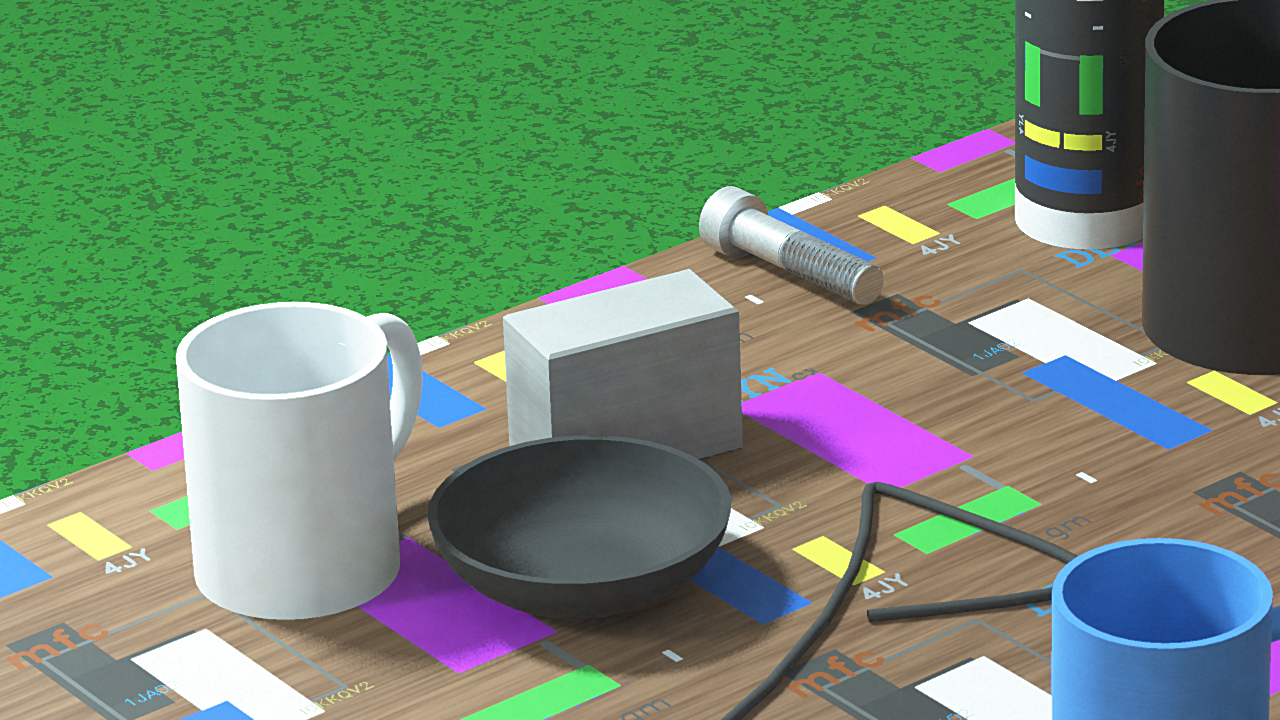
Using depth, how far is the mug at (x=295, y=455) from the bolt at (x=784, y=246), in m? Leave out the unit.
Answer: 0.29
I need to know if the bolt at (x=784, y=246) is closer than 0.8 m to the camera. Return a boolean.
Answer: false
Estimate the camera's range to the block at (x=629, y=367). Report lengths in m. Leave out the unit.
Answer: 1.75
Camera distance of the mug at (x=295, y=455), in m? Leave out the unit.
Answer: 1.66
